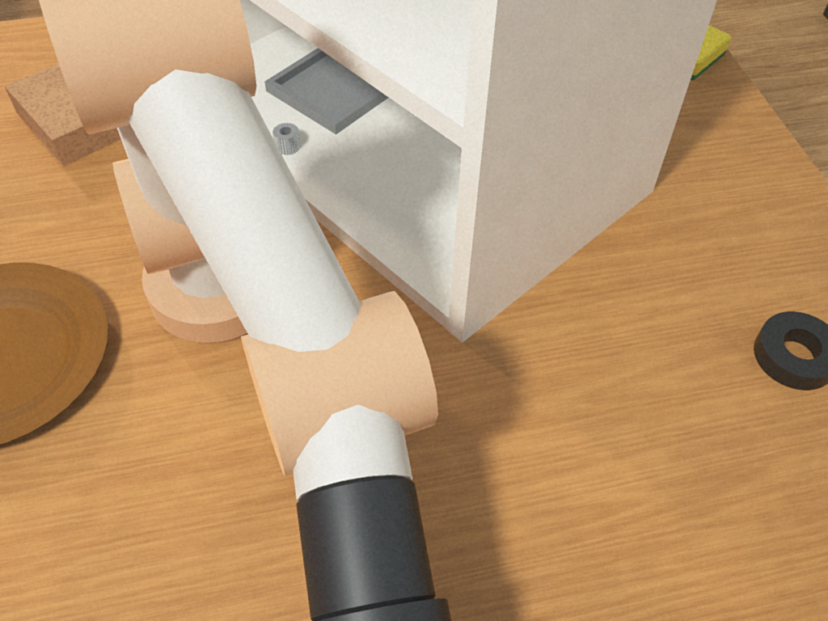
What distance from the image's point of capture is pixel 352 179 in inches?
32.46

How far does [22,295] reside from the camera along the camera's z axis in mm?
742

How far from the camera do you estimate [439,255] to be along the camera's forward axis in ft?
2.510

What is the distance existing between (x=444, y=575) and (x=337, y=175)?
0.410 meters

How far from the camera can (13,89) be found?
2.866ft

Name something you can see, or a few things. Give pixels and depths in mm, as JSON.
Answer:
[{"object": "gear", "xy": [287, 138], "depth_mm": 828}]

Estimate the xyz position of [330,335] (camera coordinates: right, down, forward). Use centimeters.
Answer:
(-4.9, 1.5, 48.8)

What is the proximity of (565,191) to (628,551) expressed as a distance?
289 mm

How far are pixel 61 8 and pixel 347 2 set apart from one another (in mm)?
264

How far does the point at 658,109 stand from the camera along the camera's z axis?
72.5 centimetres

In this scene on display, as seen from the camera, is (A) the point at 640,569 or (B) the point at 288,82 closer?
(A) the point at 640,569

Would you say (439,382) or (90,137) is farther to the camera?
(90,137)

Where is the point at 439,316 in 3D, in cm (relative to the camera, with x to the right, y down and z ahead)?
(2.2, 0.5, 73.3)

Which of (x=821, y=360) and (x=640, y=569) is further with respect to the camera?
(x=821, y=360)

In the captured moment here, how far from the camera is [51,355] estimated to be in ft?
2.324

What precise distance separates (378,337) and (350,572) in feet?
0.438

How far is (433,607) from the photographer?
44.8 centimetres

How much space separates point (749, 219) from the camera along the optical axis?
823 millimetres
